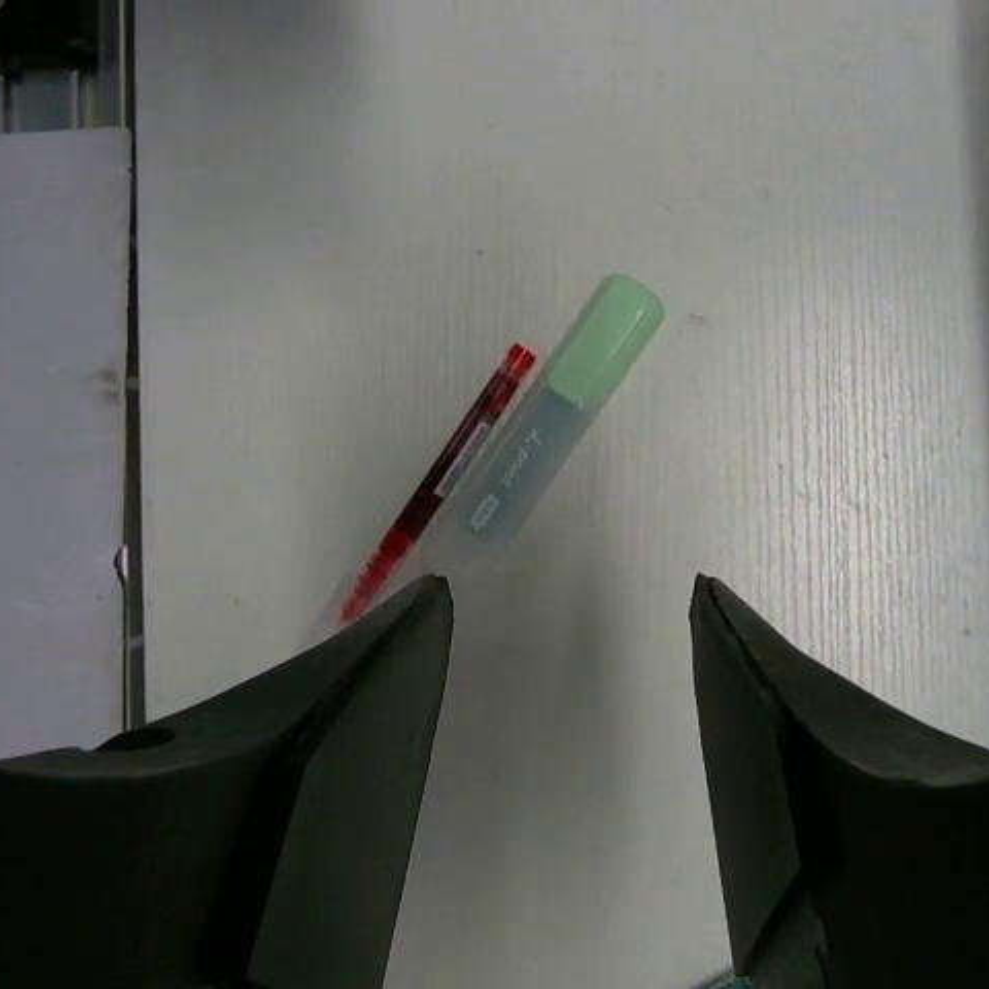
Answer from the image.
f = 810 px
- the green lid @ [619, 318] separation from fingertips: 136 millimeters
